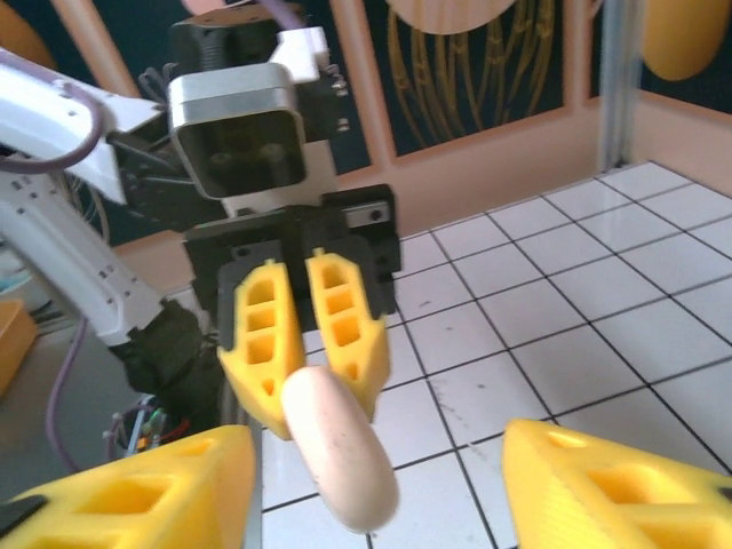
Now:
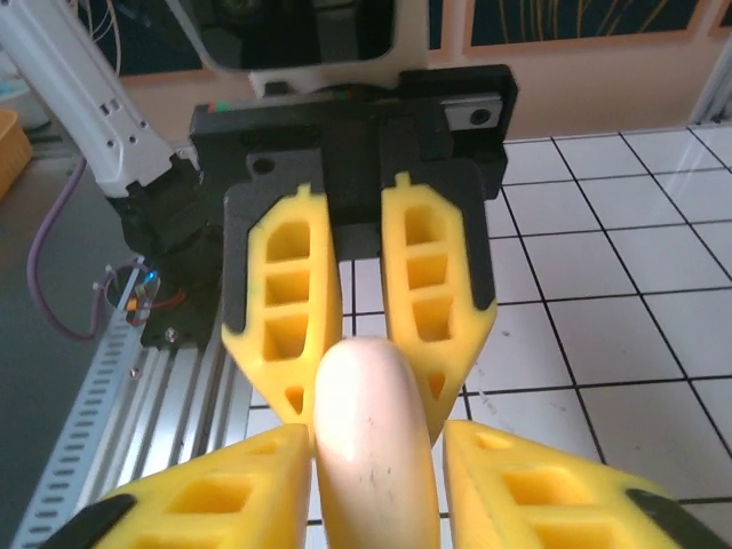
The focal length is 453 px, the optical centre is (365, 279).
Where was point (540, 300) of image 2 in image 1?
[504, 349]
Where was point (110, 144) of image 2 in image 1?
[109, 301]
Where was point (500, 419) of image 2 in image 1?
[490, 464]
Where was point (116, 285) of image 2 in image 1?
[123, 430]
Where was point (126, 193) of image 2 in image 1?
[127, 339]
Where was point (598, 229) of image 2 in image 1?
[541, 277]
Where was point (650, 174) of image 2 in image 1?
[573, 222]
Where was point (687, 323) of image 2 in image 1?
[635, 336]
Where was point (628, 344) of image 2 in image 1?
[589, 368]
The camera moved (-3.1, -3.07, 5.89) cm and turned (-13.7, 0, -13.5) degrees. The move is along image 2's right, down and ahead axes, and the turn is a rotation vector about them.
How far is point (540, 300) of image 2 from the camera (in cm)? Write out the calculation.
Same point in image 1: (504, 349)
Lens distortion: small
Corrected for the turn = (504, 349) rotated by (13.7, 0, 13.5) degrees = (494, 271)
Shift in x = 494 - 540 = -46 px
Pixels from centre = 494 - 365 = 129 px
Depth = (focal length · move right - pixels from centre · move ahead) / shift = (453 · (-3.1) - 129 · 5.89) / (-46) = (-1404.3 - 759.81) / (-46) = -2164.11 / (-46) = 47.0 cm
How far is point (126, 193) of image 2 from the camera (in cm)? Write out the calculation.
Same point in image 1: (127, 339)
Lens distortion: small
Corrected for the turn = (127, 339) rotated by (13.7, 0, 13.5) degrees = (130, 173)
Shift in y = 173 - 193 = -20 px
Pixels from centre = 173 - 279 = -106 px
Depth = (focal length · move down - pixels from centre · move ahead) / shift = (453 · (-3.07) - (-106) · 5.89) / (-20) = (-1390.71 - (-624.34)) / (-20) = -766.37 / (-20) = 38.3 cm
